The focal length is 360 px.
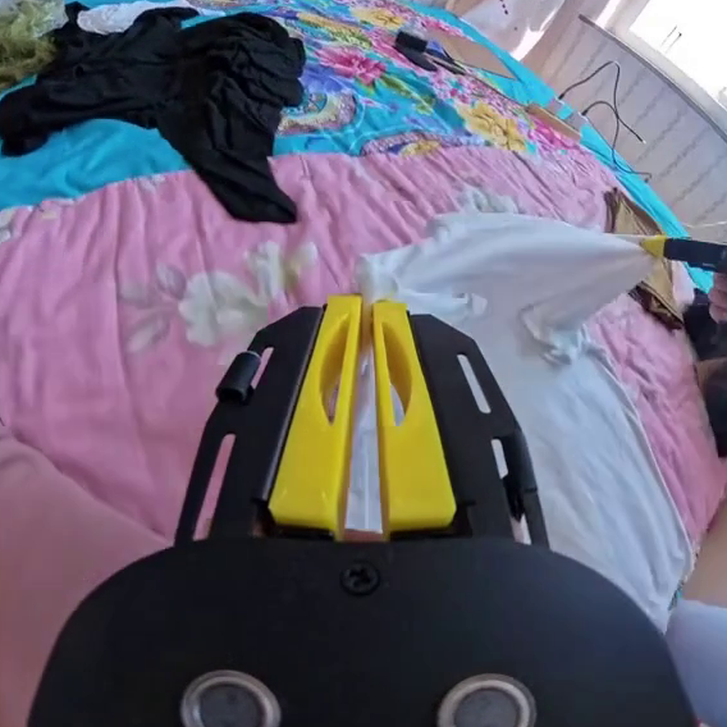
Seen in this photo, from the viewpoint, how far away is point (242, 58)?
1.767 ft

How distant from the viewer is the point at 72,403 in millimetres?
307

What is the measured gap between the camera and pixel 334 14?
88.7 cm

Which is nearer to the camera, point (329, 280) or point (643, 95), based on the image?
point (329, 280)

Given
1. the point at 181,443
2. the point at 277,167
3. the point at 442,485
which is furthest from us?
the point at 277,167

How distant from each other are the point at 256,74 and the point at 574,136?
1.109 m

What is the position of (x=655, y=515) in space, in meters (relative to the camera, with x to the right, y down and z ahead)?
(0.478, 0.278, 0.464)

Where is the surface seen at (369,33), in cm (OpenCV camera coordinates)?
(1.1, -107.7, 86.6)

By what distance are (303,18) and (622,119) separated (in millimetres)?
1831

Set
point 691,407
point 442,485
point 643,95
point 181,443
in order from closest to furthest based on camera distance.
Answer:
point 442,485
point 181,443
point 691,407
point 643,95

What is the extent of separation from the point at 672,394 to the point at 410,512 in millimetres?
830

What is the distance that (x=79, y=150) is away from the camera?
1.372ft

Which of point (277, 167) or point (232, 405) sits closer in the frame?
point (232, 405)

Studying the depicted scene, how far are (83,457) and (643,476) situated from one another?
0.758 m

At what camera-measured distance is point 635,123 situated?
1.364 metres

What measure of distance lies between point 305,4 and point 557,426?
5.067 feet

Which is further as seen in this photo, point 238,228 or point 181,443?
point 238,228

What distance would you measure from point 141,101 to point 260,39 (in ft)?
0.997

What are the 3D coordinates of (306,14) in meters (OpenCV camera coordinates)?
(-0.206, -1.138, 0.820)

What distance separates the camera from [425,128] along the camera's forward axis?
2.312ft

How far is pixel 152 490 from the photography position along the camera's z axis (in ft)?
1.014

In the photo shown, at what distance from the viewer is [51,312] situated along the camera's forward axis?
1.076ft

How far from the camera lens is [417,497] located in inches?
2.73
